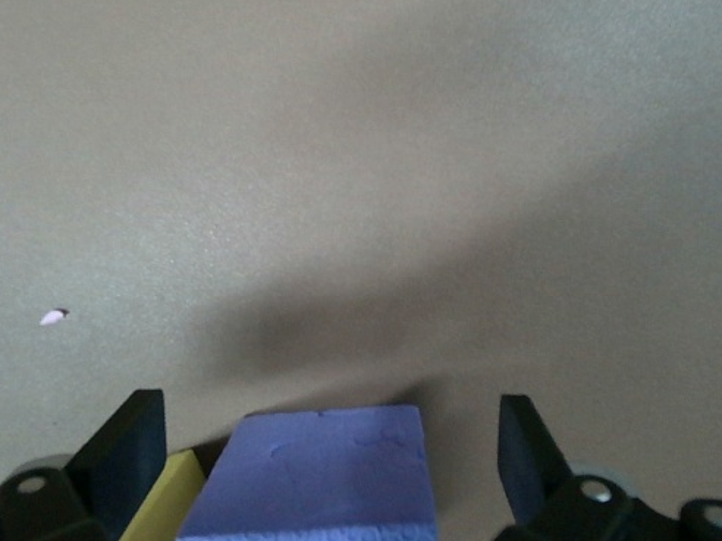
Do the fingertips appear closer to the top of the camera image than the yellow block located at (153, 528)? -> Yes.
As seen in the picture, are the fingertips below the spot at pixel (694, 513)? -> No.
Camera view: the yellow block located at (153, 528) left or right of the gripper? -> Left.
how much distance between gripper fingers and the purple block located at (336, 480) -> About 0.02 m.
